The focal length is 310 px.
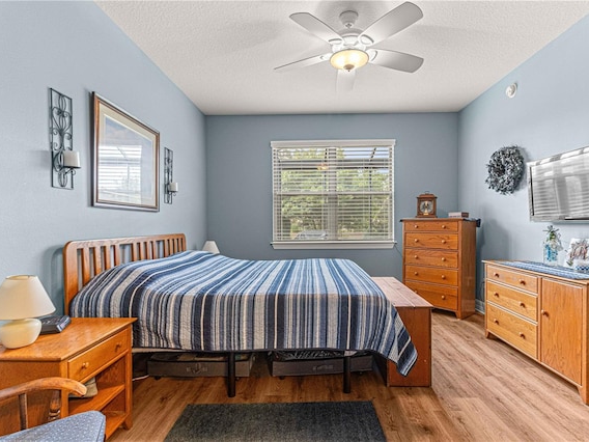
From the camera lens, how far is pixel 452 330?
3201 mm

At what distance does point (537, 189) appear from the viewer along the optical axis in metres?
2.70

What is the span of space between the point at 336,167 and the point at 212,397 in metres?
3.38

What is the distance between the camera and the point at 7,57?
1.60m

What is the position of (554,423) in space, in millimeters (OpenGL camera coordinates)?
(1517, -1182, -1707)

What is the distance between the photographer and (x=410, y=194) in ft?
14.7

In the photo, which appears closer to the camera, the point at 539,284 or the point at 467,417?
the point at 467,417

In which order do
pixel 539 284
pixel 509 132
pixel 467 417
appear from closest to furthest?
pixel 467 417
pixel 539 284
pixel 509 132

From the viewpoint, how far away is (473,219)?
3.79m

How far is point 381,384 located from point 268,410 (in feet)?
2.71

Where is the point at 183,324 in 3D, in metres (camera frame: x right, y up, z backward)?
(-0.69, -0.64, -1.94)

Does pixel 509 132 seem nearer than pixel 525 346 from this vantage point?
No

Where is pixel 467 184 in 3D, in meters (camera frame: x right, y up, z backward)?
(2.46, 0.52, -4.21)

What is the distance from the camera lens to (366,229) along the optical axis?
453 centimetres

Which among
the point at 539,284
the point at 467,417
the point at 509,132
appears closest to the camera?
the point at 467,417

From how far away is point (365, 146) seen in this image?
14.7ft

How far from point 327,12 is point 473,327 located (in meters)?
3.39

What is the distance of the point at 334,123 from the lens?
450 centimetres

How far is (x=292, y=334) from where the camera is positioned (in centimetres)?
191

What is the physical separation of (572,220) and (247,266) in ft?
9.53

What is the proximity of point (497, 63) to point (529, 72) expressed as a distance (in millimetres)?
315

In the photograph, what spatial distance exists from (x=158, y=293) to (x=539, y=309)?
2.77 meters

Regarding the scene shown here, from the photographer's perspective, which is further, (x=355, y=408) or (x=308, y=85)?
(x=308, y=85)
